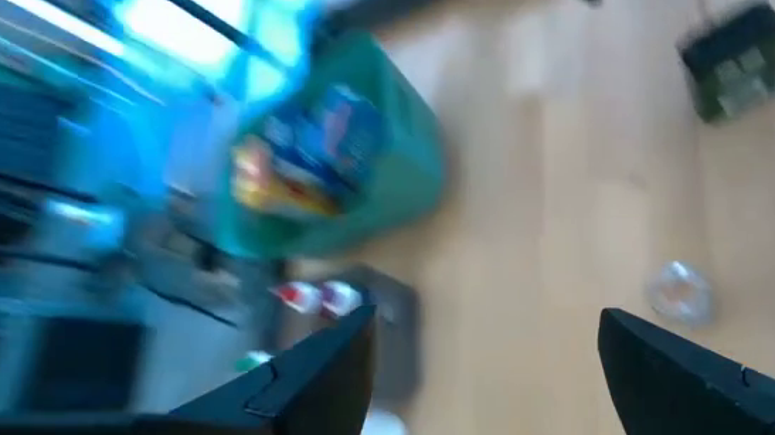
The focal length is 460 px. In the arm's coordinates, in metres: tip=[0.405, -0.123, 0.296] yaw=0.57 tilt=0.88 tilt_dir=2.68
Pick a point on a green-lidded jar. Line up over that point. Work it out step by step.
Green-lidded jar: pixel (731, 48)
Where the gripper would land: (672, 393)
Gap right in the picture: about 0.087 m
Gap up in the picture: about 0.216 m
Picture right, in the arm's axes = (cos(yaw), sin(yaw)) = (cos(0.57), sin(0.57)) = (0.842, 0.540)
Picture up, in the arm's axes = (-sin(yaw), cos(yaw)) = (-0.540, 0.842)
Move = gap right * picture right + gap up * picture up = 0.087 * (0.842, 0.540) + 0.216 * (-0.540, 0.842) = (-0.043, 0.229) m
Target = tip + move = (0.405, -0.123) + (-0.043, 0.229) = (0.362, 0.106) m
Distance to move = sqrt((-0.043)^2 + 0.229^2) = 0.233 m
Lined up before moving (within 0.02 m)? 0.233 >= 0.02, so no
